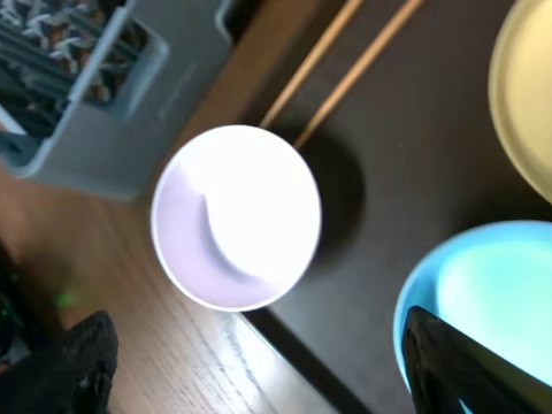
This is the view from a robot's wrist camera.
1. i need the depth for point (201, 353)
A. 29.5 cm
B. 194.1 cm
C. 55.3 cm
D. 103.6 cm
A. 29.5 cm
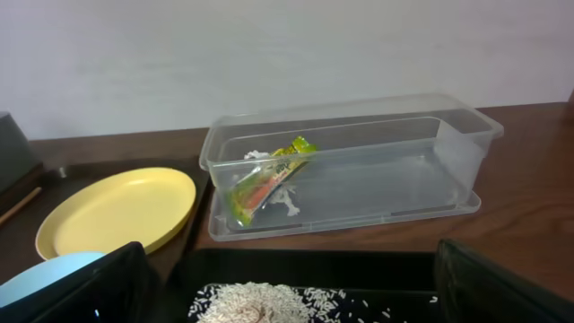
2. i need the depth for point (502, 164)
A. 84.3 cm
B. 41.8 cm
B. 41.8 cm
